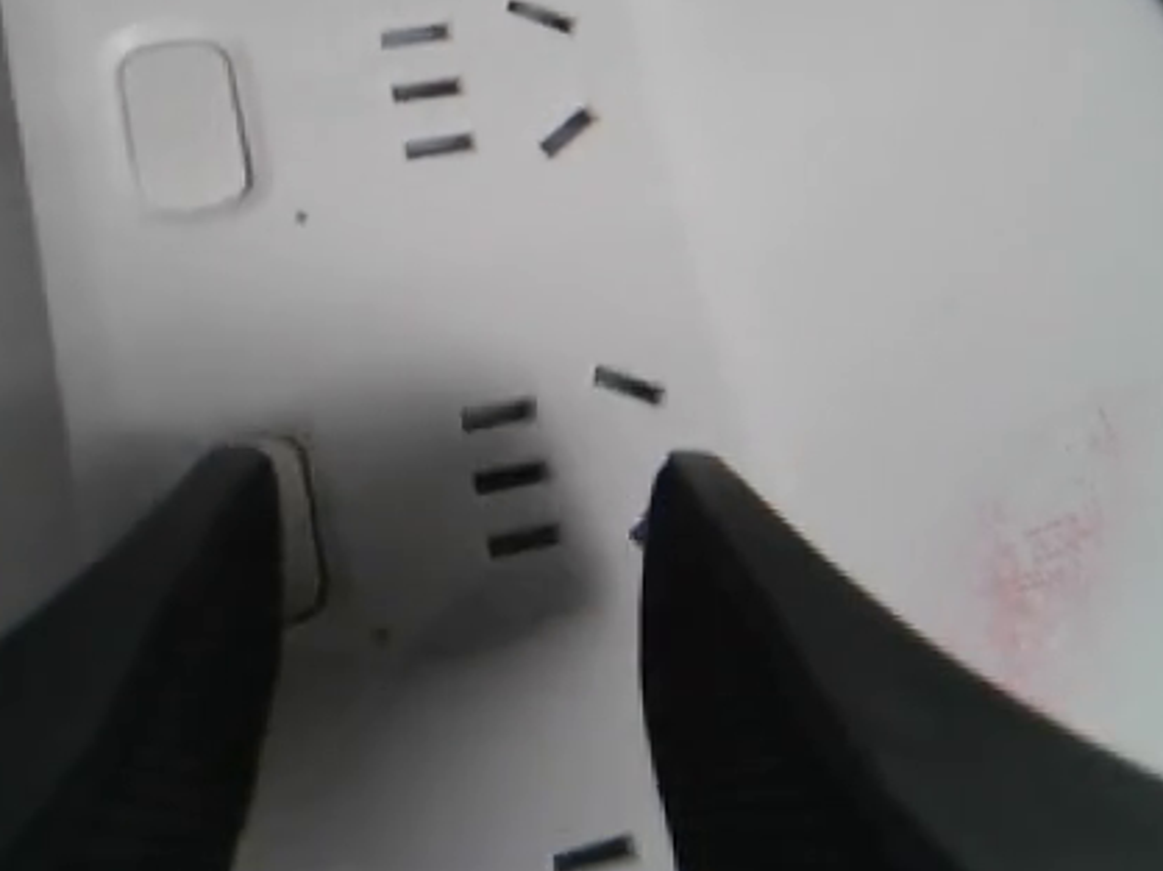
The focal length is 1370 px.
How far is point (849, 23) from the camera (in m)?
0.189
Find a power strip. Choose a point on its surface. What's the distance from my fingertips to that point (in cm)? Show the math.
Where the fingertips would meet: pixel (462, 621), depth: about 12.0 cm
Power strip: pixel (357, 224), depth: about 13.8 cm
Ahead = object depth - fingertip depth = 13.8 - 12.0 = 1.8 cm
Right of the fingertips: about -1.0 cm
Down from the fingertips: about -3.5 cm
Distance = sqrt(ahead^2 + right^2 + down^2) = sqrt(1.8^2 + (-1.0)^2 + (-3.5)^2) = 4.1 cm
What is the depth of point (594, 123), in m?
0.146
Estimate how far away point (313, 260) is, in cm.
13.6
